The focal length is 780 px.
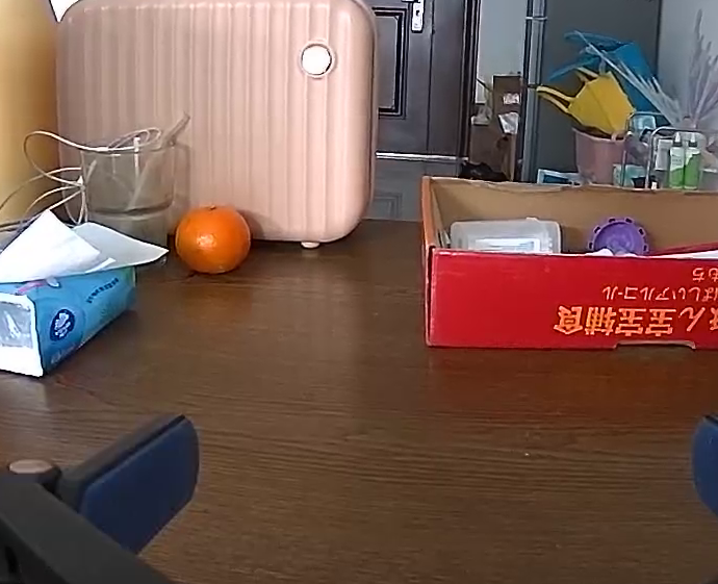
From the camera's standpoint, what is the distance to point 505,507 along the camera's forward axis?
35.5 centimetres

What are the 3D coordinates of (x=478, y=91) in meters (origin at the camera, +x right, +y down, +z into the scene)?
(0.739, -1.260, 4.746)

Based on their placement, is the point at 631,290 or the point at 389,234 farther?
the point at 389,234

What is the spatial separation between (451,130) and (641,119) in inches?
100.55

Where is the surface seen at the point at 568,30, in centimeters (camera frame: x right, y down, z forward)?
(85.4, -107.5, 300.3)

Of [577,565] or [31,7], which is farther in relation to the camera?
[31,7]

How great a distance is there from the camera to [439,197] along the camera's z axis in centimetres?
71.0

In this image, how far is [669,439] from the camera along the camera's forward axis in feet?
1.331

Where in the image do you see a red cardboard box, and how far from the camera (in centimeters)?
(645,299), 50.0 centimeters

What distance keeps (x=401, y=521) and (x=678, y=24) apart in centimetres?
281.9

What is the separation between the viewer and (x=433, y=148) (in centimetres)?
493.9

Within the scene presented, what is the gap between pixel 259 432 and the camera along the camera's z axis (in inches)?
16.50

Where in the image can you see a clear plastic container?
[505,236]

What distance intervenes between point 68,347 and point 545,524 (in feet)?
1.037

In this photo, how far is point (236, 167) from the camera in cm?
69.0

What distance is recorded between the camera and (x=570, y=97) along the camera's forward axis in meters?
2.849

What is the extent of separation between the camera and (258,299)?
1.986ft

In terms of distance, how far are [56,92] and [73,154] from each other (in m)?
0.062

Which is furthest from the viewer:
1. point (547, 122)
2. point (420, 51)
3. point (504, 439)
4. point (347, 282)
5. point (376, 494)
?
point (420, 51)
